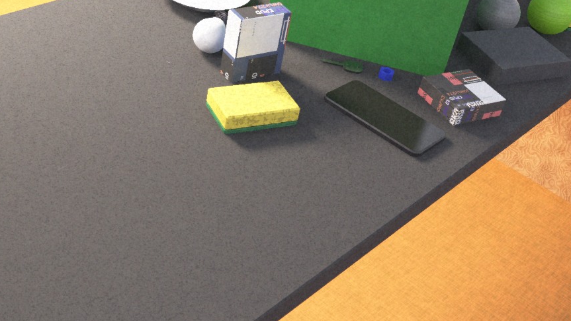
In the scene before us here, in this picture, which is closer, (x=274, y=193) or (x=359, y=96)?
(x=274, y=193)

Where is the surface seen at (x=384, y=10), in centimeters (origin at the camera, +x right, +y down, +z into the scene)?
(13.4, -20.4, 108.1)

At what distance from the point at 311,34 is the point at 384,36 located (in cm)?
10.1

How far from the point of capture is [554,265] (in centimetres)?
185.8

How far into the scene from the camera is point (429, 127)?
1008 millimetres

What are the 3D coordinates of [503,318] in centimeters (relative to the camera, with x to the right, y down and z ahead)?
(46.4, 33.6, 169.4)

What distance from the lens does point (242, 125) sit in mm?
934

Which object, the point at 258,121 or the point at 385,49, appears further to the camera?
the point at 385,49

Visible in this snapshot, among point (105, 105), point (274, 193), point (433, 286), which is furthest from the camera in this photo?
point (433, 286)

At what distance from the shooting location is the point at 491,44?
3.858 feet

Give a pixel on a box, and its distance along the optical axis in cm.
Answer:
(461, 96), 104.4 cm

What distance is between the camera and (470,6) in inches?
52.76

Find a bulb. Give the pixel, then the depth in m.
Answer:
[211,32], 1.039 m

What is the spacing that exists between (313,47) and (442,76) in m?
0.188

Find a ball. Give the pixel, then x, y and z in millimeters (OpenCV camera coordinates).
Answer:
[498, 12], at (328, -228, 1225)

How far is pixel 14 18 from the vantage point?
1053mm

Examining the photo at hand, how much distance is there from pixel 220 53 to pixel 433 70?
0.299 metres

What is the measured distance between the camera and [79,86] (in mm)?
956

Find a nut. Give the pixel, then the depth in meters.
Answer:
[386,74], 1.089 meters

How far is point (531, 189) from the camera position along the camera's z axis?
208.2 centimetres
